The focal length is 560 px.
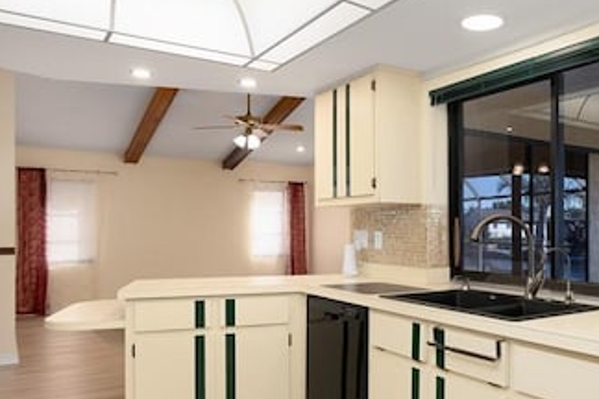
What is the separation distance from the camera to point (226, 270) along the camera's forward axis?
9.32 m

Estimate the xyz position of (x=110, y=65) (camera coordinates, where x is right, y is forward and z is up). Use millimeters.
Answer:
(-1062, 3603, 770)

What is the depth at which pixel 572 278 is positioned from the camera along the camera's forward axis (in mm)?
2530

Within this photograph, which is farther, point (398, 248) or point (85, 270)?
point (85, 270)

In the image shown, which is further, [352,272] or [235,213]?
[235,213]

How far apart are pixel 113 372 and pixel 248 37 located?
3208mm

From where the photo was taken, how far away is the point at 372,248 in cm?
371

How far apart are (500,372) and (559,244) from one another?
36.3 inches

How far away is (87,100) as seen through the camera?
699 cm

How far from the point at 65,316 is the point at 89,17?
5.46 ft

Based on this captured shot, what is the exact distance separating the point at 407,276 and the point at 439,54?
1.29 meters

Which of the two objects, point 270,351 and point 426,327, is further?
point 270,351

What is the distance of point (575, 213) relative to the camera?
309cm

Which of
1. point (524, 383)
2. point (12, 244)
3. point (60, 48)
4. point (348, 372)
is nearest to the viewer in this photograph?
point (524, 383)

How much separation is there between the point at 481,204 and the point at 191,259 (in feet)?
20.8

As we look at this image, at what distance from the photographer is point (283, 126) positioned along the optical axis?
5.87 meters

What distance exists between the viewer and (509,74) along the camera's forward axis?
265 centimetres

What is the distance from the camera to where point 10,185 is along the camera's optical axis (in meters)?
5.48

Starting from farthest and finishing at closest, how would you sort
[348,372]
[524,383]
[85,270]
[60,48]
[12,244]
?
[85,270] → [12,244] → [60,48] → [348,372] → [524,383]

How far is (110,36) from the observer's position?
10.1ft

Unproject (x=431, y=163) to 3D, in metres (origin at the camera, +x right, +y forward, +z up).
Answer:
(0.77, 3.17, 0.21)

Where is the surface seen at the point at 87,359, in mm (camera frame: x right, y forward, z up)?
(-1869, 5485, -1474)

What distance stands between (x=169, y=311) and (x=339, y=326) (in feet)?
2.94
